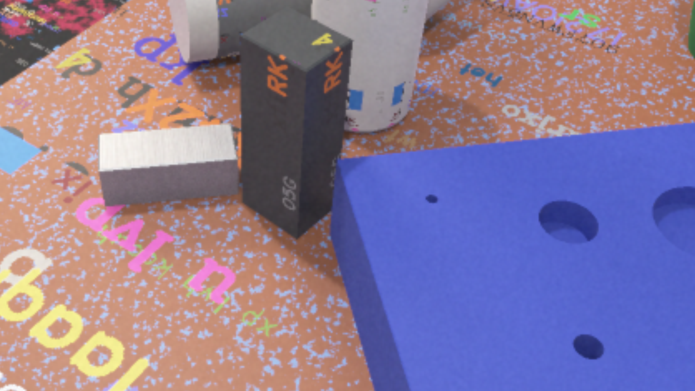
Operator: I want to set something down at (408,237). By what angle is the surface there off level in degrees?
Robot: 0°
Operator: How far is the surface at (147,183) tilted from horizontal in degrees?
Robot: 90°
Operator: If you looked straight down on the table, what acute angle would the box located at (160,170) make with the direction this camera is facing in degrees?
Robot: 73°
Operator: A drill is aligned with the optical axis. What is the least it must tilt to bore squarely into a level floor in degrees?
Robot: 45°
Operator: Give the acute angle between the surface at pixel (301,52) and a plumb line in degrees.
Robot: 90°
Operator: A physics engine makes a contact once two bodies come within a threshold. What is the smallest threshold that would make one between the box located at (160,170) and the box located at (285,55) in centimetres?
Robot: 0.5 centimeters
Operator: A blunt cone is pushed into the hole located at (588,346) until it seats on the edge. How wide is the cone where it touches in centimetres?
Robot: 1.0 centimeters
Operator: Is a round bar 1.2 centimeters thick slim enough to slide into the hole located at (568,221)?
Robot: Yes
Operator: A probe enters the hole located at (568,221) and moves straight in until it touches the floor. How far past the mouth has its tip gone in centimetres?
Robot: 1.2 centimeters
